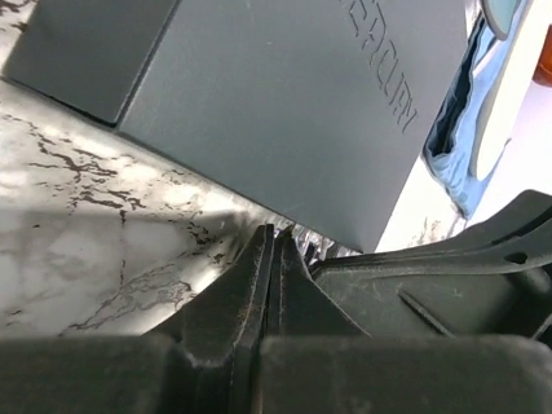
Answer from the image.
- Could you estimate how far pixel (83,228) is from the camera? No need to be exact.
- 10 cm.
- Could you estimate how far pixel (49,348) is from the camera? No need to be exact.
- 4 cm.
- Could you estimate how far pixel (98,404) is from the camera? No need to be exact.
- 3 cm.
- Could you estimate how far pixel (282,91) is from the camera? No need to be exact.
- 9 cm.
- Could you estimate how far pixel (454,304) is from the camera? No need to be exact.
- 19 cm.
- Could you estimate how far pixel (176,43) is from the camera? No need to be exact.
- 7 cm.
